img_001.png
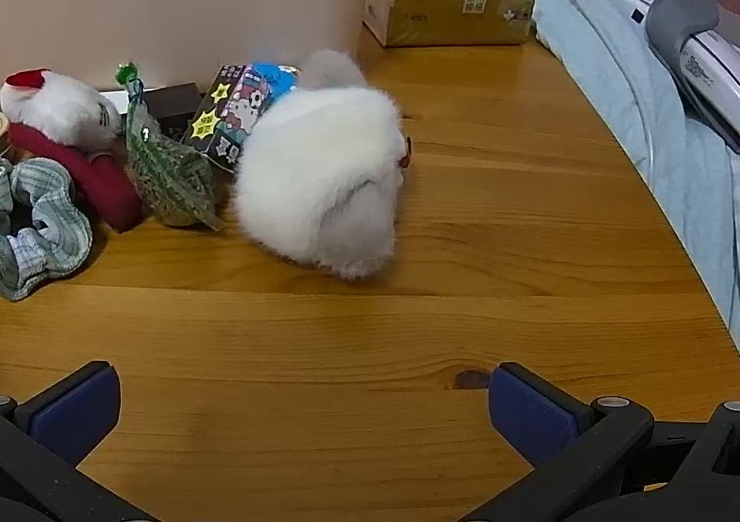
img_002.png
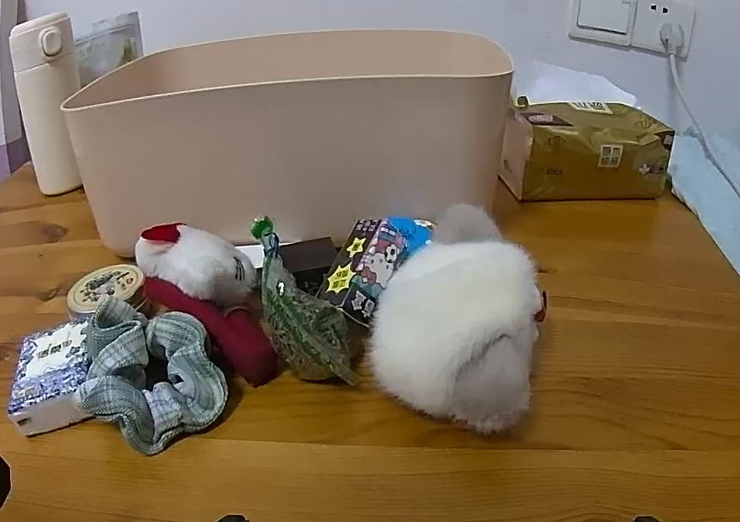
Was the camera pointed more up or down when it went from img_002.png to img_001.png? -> down
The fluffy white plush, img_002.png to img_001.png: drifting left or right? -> left
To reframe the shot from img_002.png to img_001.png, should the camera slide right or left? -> right
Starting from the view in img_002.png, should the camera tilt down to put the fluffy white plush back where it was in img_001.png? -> yes
